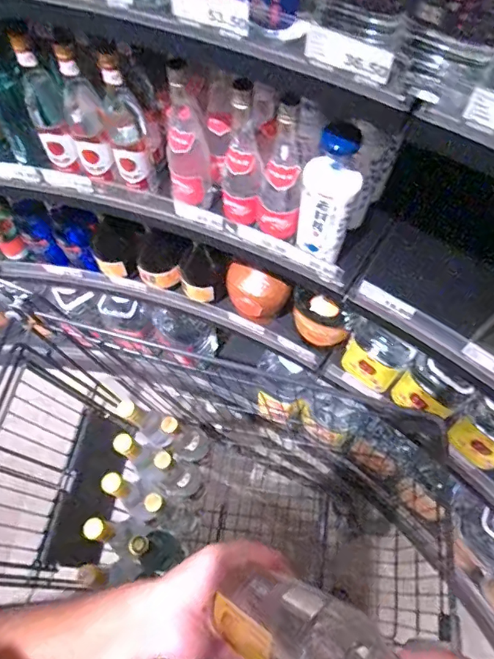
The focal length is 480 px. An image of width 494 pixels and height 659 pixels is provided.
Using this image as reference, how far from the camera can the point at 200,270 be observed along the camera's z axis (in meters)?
1.026

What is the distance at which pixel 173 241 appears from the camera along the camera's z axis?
3.252ft

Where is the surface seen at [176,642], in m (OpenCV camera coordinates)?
(-0.060, 0.267, 0.408)

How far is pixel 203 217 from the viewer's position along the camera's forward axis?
2.680ft

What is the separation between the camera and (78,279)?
1.126 metres

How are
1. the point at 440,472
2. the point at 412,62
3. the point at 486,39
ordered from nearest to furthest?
the point at 486,39 < the point at 412,62 < the point at 440,472

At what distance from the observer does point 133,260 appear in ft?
3.465

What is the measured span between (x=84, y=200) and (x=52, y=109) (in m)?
0.174

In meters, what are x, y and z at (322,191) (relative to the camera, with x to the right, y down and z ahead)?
(0.103, -0.189, 0.651)

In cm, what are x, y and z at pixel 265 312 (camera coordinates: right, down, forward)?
(3.9, -3.8, 102.9)

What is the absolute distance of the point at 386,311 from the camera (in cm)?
75.6

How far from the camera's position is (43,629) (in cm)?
37.8

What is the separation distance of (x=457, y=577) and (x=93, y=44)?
1.299 metres

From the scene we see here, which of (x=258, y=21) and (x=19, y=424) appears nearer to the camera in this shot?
(x=258, y=21)

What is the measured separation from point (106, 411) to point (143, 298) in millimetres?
346

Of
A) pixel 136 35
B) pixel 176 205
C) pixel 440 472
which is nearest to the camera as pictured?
pixel 136 35

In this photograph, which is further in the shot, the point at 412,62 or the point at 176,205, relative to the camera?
the point at 176,205

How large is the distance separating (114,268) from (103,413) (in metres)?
0.350

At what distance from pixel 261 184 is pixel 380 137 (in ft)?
0.595

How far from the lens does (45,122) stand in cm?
76.1

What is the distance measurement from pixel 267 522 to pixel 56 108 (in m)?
0.880

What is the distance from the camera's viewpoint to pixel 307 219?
0.707 metres
